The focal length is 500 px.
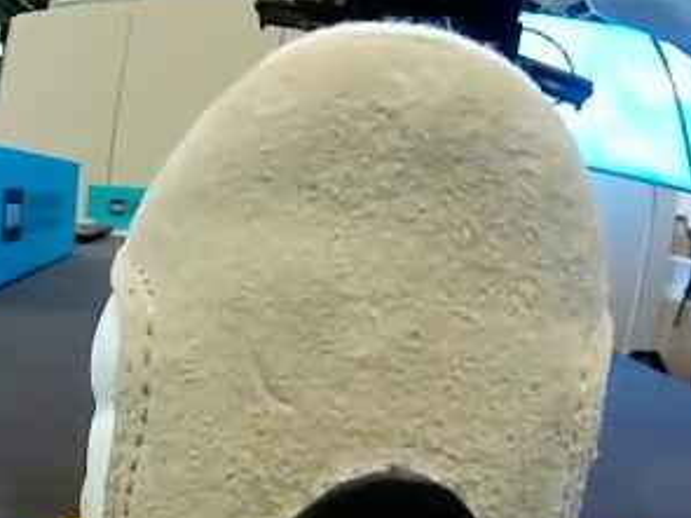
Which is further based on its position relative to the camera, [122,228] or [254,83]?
[122,228]

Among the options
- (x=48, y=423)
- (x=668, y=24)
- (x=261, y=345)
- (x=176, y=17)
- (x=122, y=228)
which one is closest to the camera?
(x=261, y=345)

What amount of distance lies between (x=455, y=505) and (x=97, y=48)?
2737 millimetres

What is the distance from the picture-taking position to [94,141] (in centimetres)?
223.0

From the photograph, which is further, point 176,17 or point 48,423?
point 176,17

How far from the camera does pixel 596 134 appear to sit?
1.742m

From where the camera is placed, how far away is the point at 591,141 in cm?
175.4

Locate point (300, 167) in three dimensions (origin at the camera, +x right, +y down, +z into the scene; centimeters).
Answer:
(-0.5, -1.0, 5.4)

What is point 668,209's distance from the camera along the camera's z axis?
8.068 ft

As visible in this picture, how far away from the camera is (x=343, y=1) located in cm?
17.4

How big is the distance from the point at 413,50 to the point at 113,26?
2710 millimetres

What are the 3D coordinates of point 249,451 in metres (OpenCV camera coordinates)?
(-0.010, 0.020, 0.049)

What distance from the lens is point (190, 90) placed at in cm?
222.4

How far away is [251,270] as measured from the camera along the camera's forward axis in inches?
2.08

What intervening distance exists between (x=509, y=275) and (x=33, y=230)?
573 millimetres

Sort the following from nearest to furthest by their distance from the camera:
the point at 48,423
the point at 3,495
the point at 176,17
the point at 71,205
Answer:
the point at 3,495 < the point at 48,423 < the point at 71,205 < the point at 176,17

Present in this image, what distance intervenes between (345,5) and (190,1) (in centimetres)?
246.3

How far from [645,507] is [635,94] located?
1.945 metres

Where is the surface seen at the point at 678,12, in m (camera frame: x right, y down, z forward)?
(0.361, -0.281, 0.400)

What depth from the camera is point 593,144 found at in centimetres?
174.7

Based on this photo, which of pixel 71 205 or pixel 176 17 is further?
pixel 176 17

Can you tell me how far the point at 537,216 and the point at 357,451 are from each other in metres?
0.033

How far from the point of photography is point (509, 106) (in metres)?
0.054
